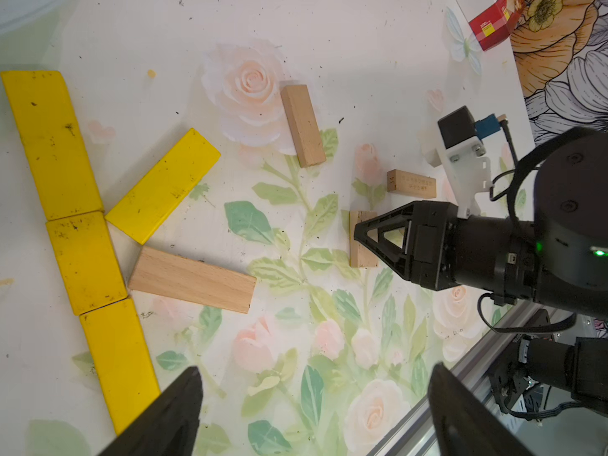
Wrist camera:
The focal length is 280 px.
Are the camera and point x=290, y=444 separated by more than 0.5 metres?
Nope.
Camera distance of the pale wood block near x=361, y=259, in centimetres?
Somewhere near 30.4 centimetres.
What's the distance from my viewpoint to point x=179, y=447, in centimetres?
It's 8.4 centimetres away.
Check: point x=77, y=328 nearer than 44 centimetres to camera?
Yep.
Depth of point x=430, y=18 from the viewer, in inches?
That's 16.4 inches.
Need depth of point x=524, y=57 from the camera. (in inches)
22.9 inches.
